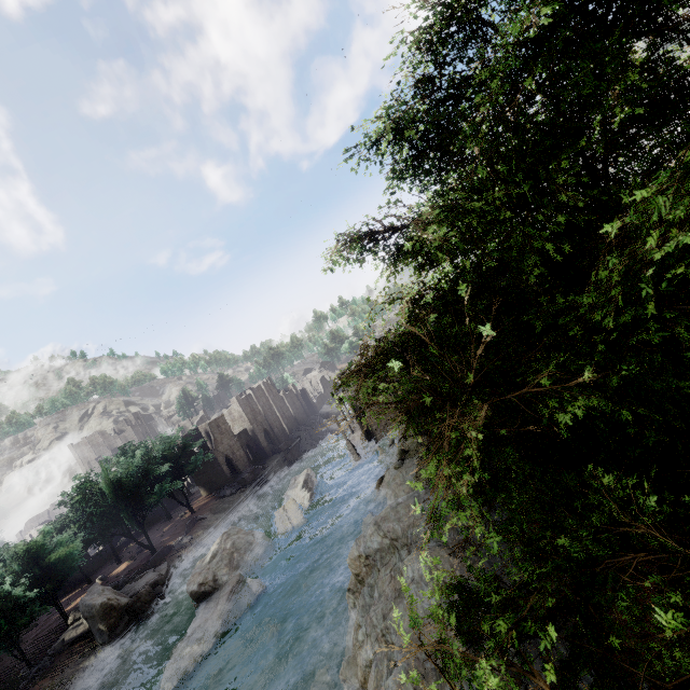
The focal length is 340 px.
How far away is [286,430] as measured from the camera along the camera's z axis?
71.7m

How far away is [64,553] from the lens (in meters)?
30.5

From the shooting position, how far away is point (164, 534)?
4412 cm

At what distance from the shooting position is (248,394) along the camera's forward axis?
66562mm

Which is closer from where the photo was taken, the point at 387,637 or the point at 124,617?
the point at 387,637

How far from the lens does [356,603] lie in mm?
16438

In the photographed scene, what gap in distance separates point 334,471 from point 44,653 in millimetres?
28389

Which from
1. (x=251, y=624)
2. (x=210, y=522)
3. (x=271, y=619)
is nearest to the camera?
(x=271, y=619)

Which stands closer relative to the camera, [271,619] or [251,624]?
[271,619]

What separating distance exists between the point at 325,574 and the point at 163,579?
18726mm

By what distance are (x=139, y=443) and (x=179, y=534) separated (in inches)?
607

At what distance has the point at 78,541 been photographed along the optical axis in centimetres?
3111

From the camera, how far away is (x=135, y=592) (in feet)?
97.0

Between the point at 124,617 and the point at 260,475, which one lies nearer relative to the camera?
the point at 124,617

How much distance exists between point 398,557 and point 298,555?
52.3ft

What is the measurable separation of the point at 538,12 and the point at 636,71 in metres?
1.02

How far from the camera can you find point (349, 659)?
13867 mm

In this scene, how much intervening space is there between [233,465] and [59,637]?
2844 centimetres

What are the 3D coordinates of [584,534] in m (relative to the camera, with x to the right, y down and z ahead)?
(2.44, 1.93, 3.52)

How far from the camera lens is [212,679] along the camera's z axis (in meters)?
18.7

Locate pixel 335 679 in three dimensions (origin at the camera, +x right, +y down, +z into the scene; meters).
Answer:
(-0.40, 14.68, 15.12)

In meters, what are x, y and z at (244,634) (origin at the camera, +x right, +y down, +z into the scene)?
(-6.27, 18.00, 21.45)

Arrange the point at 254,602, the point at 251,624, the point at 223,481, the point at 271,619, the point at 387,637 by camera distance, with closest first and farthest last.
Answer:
the point at 387,637, the point at 271,619, the point at 251,624, the point at 254,602, the point at 223,481
